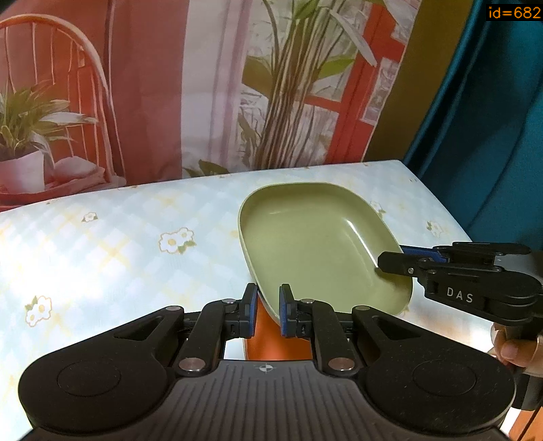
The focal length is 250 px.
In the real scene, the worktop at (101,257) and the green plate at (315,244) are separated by 229 mm, point to point.
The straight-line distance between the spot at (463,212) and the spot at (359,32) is 401 mm.
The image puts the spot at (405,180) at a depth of 472 mm.
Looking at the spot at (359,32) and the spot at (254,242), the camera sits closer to the spot at (254,242).
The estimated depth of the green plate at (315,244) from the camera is 214 mm.
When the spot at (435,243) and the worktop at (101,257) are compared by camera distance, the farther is the spot at (435,243).
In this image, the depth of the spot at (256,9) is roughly 242 mm.
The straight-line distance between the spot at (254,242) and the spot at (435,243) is 326 mm.
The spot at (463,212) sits 415 mm from the camera.
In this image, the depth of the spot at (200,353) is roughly 63 mm.
